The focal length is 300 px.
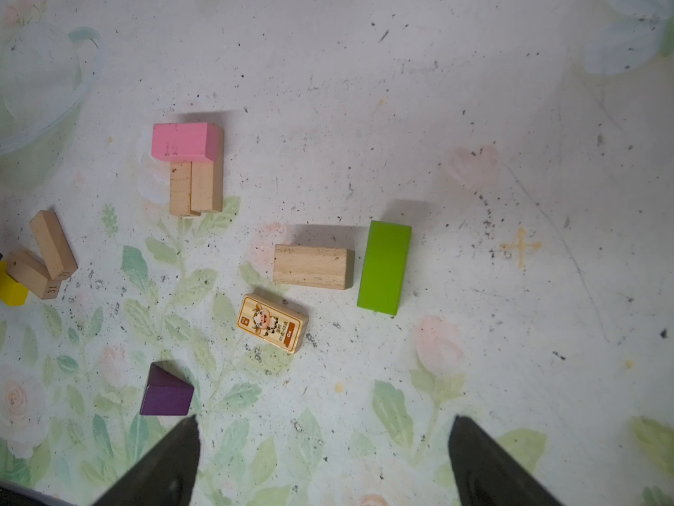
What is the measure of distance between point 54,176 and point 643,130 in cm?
55.6

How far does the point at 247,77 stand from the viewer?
11.07 inches

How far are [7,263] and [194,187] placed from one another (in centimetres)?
28.2

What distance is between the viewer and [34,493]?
33.5cm

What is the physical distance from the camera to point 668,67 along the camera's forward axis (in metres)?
0.203

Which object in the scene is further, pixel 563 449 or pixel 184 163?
pixel 184 163

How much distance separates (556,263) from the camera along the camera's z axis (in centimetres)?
21.2

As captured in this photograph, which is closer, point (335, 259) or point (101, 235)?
point (335, 259)

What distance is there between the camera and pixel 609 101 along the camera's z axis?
0.688 feet

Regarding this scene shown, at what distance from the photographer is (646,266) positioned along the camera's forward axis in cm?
20.0

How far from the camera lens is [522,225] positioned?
0.717 feet

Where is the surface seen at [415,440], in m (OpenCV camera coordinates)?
(0.061, 0.138, 0.229)

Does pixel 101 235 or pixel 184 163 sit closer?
pixel 184 163

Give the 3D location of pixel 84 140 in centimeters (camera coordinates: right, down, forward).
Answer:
(-29.2, -12.1, 33.3)

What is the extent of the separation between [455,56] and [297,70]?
5.15 inches

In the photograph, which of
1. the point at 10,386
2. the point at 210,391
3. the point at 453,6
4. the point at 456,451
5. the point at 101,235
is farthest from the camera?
the point at 10,386

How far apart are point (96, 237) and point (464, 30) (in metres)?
0.404

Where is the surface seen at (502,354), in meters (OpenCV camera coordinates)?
(0.120, 0.070, 0.217)

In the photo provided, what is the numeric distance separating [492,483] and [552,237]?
0.193m

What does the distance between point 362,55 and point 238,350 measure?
266mm

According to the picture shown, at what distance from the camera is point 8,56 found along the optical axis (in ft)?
1.222

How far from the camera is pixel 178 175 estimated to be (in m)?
0.279

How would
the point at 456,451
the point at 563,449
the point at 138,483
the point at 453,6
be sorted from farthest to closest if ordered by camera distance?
1. the point at 453,6
2. the point at 563,449
3. the point at 456,451
4. the point at 138,483
